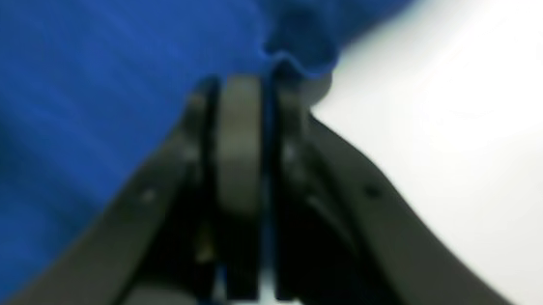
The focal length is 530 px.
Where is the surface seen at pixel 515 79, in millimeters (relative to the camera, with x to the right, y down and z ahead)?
(61, -18, 130)

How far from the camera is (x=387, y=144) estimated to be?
0.138 m

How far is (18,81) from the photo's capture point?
159 mm

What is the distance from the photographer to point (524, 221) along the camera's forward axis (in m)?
0.132

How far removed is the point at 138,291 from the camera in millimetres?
70

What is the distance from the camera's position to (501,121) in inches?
5.19

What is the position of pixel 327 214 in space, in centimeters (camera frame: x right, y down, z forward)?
(0.9, 1.0, 8.3)

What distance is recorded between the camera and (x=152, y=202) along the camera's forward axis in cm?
8.4

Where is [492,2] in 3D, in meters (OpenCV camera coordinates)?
(0.056, -0.038, 0.131)

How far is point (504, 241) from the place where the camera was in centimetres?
13.4

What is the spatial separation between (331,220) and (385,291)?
0.70 inches

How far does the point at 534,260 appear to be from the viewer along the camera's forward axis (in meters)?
0.133

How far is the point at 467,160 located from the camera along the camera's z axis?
134 millimetres
